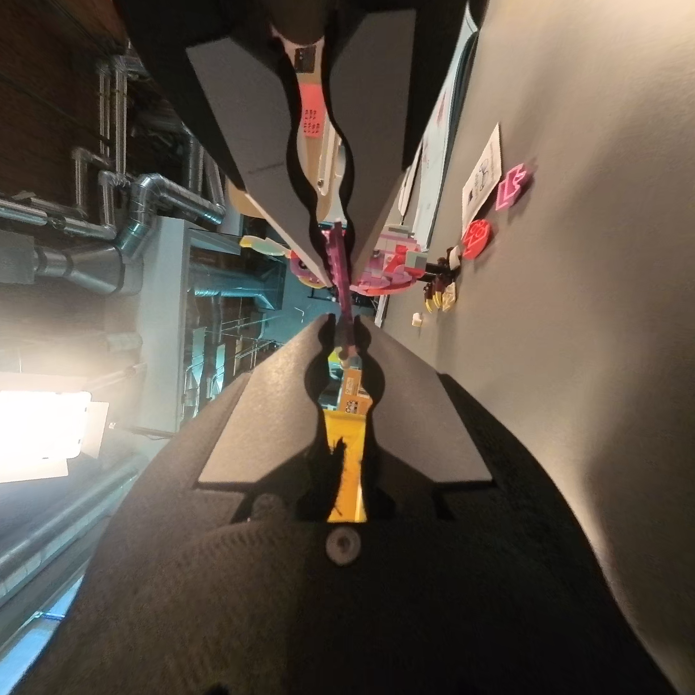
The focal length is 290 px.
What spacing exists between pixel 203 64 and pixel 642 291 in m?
0.14

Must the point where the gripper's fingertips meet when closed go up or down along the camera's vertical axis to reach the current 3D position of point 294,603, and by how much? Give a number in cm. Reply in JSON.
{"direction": "down", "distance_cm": 5.4}

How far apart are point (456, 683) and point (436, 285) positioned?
0.21m

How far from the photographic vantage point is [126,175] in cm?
261.2

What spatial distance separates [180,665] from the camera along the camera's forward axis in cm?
3.8

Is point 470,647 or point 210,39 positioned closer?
point 470,647

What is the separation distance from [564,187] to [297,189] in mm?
107

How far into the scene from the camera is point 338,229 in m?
0.13

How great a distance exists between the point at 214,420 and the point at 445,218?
280 millimetres

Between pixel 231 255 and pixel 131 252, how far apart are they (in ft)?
7.42

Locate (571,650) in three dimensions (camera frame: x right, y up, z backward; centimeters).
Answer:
(3.1, -4.1, -4.0)

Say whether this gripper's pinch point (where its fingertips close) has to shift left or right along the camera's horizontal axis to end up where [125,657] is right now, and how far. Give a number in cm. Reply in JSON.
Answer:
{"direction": "left", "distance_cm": 3.0}

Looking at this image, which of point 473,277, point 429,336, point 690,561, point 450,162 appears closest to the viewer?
point 690,561

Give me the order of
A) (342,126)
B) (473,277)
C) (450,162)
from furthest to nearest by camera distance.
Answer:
1. (450,162)
2. (473,277)
3. (342,126)

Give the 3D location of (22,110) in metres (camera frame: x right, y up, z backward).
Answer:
(-2.476, 1.808, -2.225)

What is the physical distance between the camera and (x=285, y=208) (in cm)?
11.7

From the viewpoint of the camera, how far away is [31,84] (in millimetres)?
2242

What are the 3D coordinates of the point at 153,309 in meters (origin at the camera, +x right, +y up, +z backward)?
(-1.959, 0.382, -2.941)

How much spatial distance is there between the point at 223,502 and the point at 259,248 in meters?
0.21

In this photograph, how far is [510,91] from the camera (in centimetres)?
18.3

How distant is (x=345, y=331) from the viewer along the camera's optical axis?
12.7 cm

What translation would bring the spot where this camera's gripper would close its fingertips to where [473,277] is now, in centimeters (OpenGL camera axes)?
(8.2, 3.1, -3.8)

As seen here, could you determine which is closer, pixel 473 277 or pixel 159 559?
pixel 159 559

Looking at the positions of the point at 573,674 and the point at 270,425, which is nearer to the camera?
the point at 573,674

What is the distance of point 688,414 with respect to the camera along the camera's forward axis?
0.212 feet

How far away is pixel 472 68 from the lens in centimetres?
27.0

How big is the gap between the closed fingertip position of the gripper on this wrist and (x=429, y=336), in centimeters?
13.6
